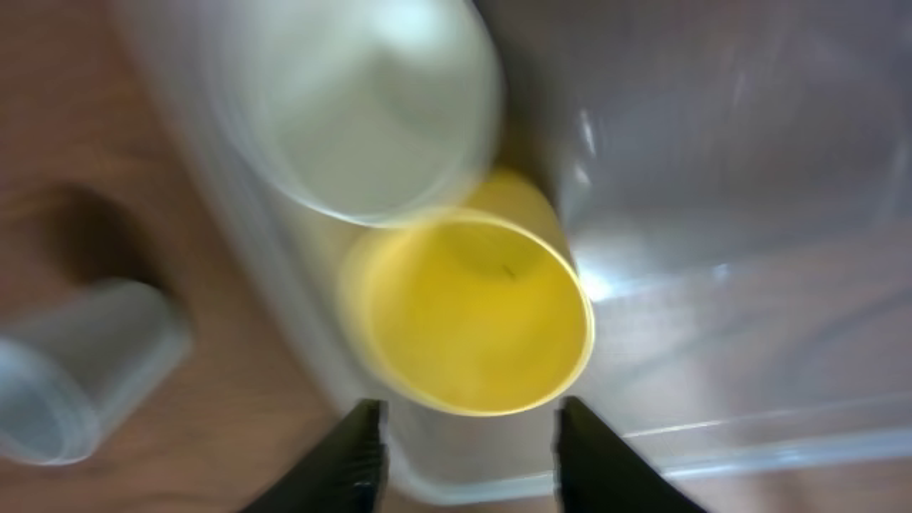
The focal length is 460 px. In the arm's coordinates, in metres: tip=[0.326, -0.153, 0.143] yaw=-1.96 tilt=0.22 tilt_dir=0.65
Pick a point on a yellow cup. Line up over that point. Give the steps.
Yellow cup: at (466, 307)
Where the gripper would land: (512, 238)
Error right in the picture ≈ -0.015 m
Error up in the picture ≈ -0.021 m
Picture right, in the arm's axes = (cos(yaw), sin(yaw)) = (cos(-1.96), sin(-1.96)) = (-0.379, -0.925)
Picture up, in the arm's axes = (-sin(yaw), cos(yaw)) = (0.925, -0.379)
Move = error right * picture right + error up * picture up = -0.015 * (-0.379, -0.925) + (-0.021) * (0.925, -0.379) = (-0.014, 0.022) m
New position = tip + move = (0.326, -0.153) + (-0.014, 0.022) = (0.312, -0.131) m
Length of the move = sqrt((-0.014)^2 + 0.022^2) = 0.026 m
Lined up before moving (within 0.02 m)? 0.026 >= 0.02, so no
